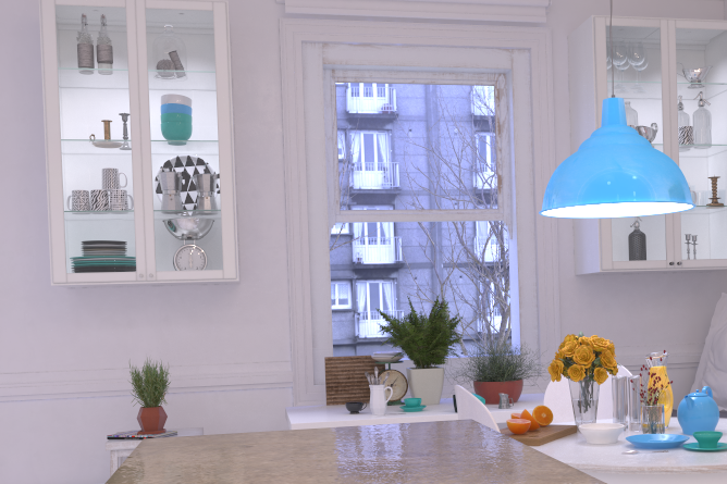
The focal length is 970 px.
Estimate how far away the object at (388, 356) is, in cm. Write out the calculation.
Opposite edges: (371, 357), (404, 357)
Actual span ≈ 16.2 cm
Span in the image = 404 - 371 = 33 px
Distance from the camera = focal length · actual span / span in the image = 970 · 16.2 / 33 = 476.2 cm
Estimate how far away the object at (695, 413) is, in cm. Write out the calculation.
Opposite edges: (694, 391), (709, 431)
Actual span ≈ 14.2 cm
Span in the image = √((709 - 694)² + (431 - 391)²) = 43 px
Distance from the camera = focal length · actual span / span in the image = 970 · 14.2 / 43 = 320.3 cm
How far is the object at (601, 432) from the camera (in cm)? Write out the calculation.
Opposite edges: (578, 431), (624, 431)
Actual span ≈ 14.5 cm
Span in the image = 624 - 578 = 46 px
Distance from the camera = focal length · actual span / span in the image = 970 · 14.5 / 46 = 305.8 cm
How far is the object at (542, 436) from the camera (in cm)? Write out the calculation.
Opposite edges: (499, 430), (576, 432)
Actual span ≈ 26.0 cm
Span in the image = √((576 - 499)² + (432 - 430)²) = 77 px
Distance from the camera = focal length · actual span / span in the image = 970 · 26.0 / 77 = 327.5 cm
